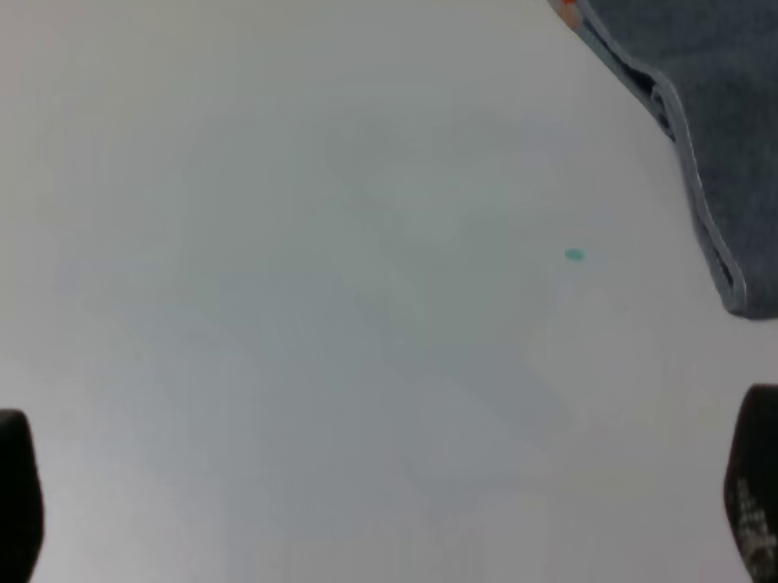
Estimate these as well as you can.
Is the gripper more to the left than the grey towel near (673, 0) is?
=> yes
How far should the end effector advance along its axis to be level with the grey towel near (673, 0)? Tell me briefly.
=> 383 mm.
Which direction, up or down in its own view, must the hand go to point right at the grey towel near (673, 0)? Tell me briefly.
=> Up from the camera's view.
